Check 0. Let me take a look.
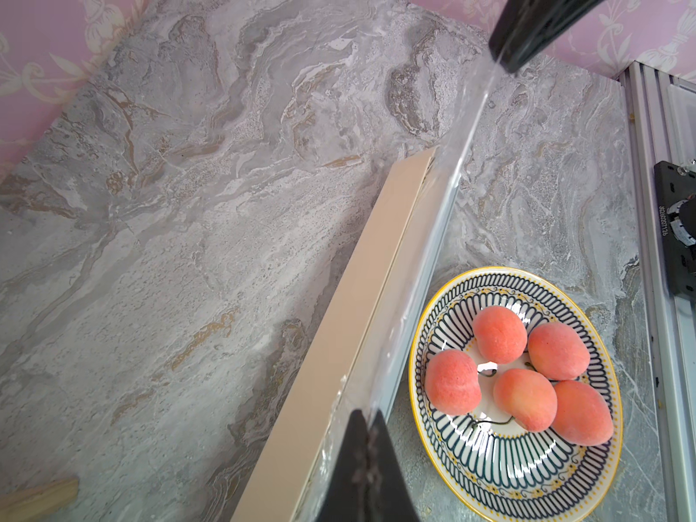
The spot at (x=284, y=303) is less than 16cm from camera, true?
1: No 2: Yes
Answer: 1
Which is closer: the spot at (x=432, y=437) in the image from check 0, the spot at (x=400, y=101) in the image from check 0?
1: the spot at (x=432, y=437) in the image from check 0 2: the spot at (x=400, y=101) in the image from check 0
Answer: 1
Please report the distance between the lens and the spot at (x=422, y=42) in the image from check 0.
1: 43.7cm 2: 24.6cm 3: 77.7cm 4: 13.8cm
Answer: 1
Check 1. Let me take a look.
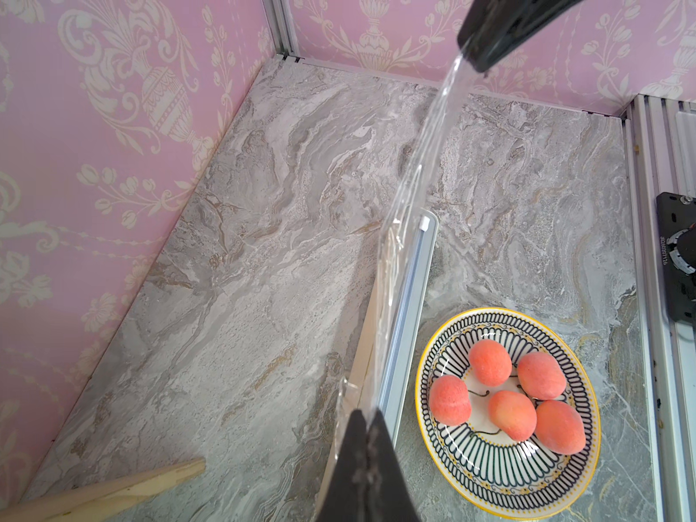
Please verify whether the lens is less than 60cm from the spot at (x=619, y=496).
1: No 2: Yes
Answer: 2
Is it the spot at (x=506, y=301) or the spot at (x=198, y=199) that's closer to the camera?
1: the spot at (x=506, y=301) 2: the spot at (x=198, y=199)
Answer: 1
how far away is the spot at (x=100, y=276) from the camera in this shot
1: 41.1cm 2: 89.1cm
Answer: 1
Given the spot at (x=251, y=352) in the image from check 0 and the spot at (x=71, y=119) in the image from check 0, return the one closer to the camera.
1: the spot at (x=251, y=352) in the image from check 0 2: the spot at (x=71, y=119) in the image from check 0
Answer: 1
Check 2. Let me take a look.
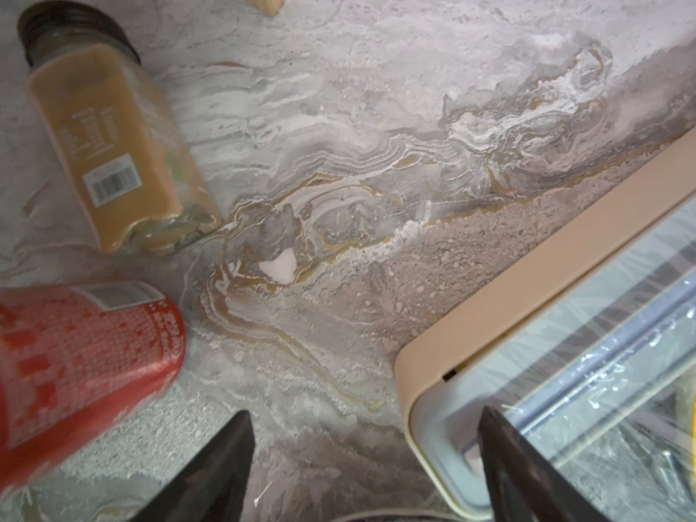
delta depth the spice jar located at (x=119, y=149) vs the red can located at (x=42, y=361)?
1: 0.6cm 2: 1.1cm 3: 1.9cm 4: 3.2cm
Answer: 4
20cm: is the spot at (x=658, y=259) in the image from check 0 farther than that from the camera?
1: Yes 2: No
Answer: 1
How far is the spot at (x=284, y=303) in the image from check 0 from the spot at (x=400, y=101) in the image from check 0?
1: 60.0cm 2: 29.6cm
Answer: 2
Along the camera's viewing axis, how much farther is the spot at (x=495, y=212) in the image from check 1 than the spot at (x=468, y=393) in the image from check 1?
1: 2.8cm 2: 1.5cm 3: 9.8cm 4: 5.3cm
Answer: 3
